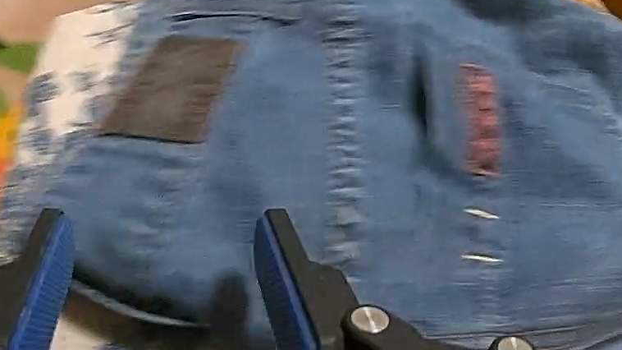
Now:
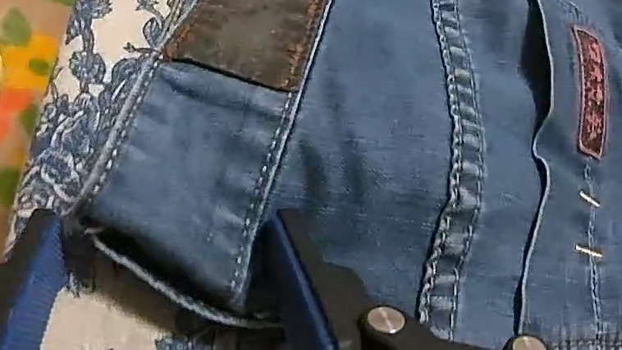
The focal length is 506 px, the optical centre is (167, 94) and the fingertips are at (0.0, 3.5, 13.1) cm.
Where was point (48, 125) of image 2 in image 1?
[12, 188]
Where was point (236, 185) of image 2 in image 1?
[154, 223]
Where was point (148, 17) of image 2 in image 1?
[88, 97]
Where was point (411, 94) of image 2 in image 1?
[300, 140]
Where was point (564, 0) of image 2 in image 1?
[460, 39]
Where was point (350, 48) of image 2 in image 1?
[251, 107]
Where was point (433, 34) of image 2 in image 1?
[323, 88]
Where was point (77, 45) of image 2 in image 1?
[32, 123]
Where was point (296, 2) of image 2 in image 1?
[206, 74]
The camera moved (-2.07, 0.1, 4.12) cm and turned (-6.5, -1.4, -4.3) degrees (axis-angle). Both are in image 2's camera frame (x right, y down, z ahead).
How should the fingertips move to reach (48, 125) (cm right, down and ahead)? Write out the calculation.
In image 1: (12, 188)
Lens distortion: too large to triangulate
Depth ≈ 14.6 cm
Right of the camera = (x - centre x) · depth / focal length = (48 - 167) · 14.6 / 506 = -3.4 cm
Down from the camera = (y - centre y) · depth / focal length = (125 - 94) · 14.6 / 506 = 0.9 cm
Offset = (right, down, depth) - fingertips = (-3.4, 0.9, 14.6) - (0.0, 3.5, 13.1) = (-3.4, -2.6, 1.5) cm
Would closing now pinch that exact spot? no
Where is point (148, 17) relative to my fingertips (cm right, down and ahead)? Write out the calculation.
In image 1: (88, 97)
Lens distortion: small
Corrected for the turn = (88, 97) rotated by (6.5, 1.4, 4.3) degrees = (102, 34)
Parallax in x = 102 - 148 = -46 px
Pixels from centre = 102 - 167 = -65 px
Depth = (focal length · move right - pixels from centre · move ahead) / parallax = (506 · (-2.07) - (-65) · 4.12) / (-46) = (-1047.42 - (-267.8)) / (-46) = -779.62 / (-46) = 16.9 cm
Right of the camera = (x - centre x) · depth / focal length = (148 - 167) · 16.9 / 506 = -0.6 cm
Down from the camera = (y - centre y) · depth / focal length = (17 - 94) · 16.9 / 506 = -2.6 cm
Offset = (right, down, depth) - fingertips = (-0.6, -2.6, 16.9) - (0.0, 3.5, 13.1) = (-0.6, -6.1, 3.8) cm
Would closing now pinch that exact spot? no
